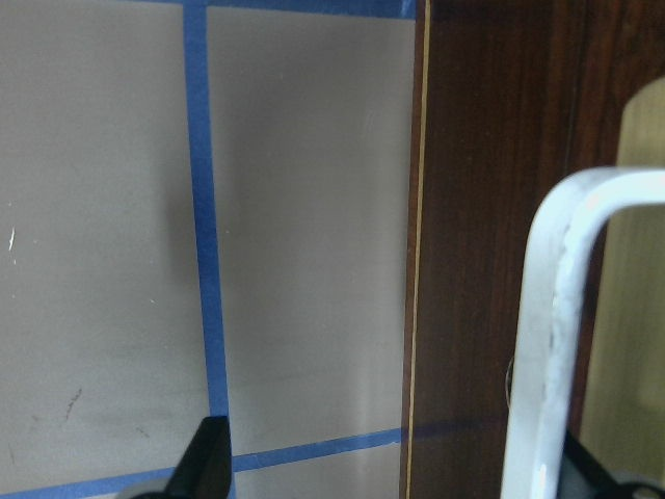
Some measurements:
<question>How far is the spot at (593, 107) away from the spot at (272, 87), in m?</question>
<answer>0.140 meters.</answer>
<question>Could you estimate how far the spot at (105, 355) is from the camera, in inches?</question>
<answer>9.8 inches.</answer>
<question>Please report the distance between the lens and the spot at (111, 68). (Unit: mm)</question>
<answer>213 millimeters.</answer>
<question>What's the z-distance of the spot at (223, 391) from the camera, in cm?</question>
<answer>27.3 centimeters.</answer>
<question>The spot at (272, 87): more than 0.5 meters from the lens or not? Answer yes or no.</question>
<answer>No.</answer>
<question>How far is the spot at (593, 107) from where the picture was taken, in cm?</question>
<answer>18.1 centimeters.</answer>
